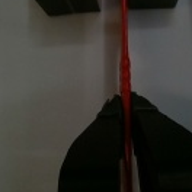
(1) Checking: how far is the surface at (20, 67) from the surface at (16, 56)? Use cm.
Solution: Just about 0.8 centimetres.
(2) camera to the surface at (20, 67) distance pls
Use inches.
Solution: Around 7.1 inches.
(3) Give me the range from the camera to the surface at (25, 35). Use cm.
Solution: Around 18.1 centimetres.
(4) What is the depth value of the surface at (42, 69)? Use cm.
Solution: Roughly 17.7 centimetres.
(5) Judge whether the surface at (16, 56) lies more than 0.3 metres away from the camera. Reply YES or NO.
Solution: NO
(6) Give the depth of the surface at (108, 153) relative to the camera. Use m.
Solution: Looks like 0.082 metres.
